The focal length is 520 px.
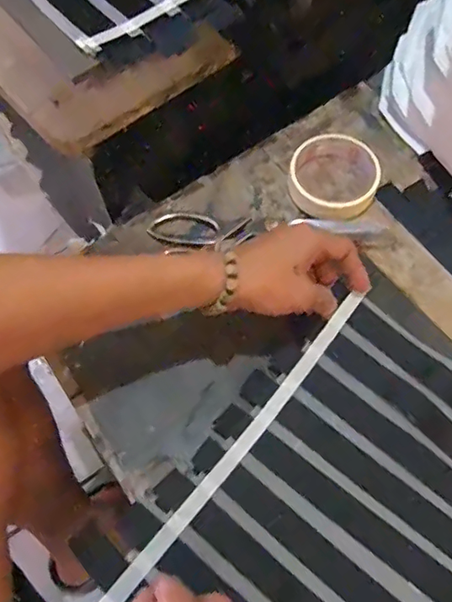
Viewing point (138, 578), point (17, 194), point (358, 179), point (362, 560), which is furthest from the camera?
point (17, 194)

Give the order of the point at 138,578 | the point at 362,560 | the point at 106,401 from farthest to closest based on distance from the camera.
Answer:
the point at 106,401, the point at 362,560, the point at 138,578

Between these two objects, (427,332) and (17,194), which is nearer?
(427,332)

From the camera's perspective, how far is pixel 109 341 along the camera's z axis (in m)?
0.460

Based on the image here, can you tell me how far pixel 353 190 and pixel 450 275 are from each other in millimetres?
130

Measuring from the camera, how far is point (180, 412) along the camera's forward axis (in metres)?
0.434

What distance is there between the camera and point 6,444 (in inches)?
16.20

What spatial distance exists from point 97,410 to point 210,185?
0.838 feet

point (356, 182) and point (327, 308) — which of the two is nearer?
point (327, 308)

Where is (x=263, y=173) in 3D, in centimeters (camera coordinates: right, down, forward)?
(4.0, -13.5, 55.3)

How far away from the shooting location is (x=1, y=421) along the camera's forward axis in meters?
0.407

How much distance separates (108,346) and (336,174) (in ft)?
0.962

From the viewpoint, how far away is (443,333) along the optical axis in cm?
46.8

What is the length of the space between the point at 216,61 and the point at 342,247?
0.974ft

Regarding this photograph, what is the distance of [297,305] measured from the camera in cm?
41.7

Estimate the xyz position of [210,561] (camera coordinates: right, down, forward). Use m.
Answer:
(-0.010, 0.177, 0.351)

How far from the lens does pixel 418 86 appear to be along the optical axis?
0.542 metres

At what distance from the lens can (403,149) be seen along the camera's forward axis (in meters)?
0.558

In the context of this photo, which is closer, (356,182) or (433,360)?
(433,360)

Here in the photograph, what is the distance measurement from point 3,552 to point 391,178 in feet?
1.640

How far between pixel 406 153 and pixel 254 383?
0.302 metres

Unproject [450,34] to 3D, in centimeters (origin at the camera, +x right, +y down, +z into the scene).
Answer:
(21.4, -25.5, 50.7)

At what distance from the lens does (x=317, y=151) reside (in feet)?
1.794
